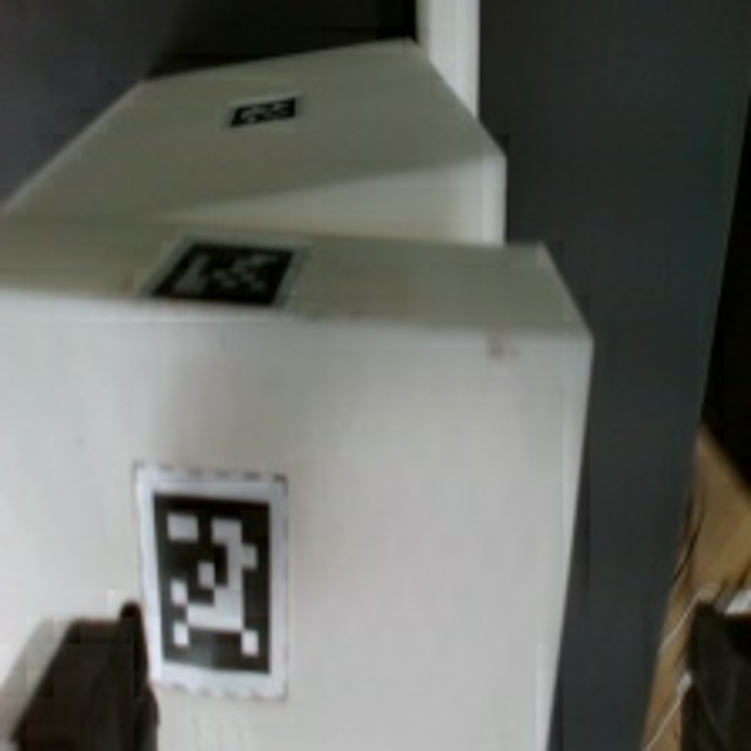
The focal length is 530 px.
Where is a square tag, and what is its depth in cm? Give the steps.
Location: (212, 544)
Edges: (145, 581), (283, 581)
Apparent size = 283 - 145 = 138 px
Physical size ~ 2.3 cm
Depth = focal length * physical size / apparent size = 530 * 2.3 / 138 = 8.8 cm
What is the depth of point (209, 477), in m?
0.084
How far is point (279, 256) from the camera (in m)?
0.097
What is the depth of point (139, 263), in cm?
9.1
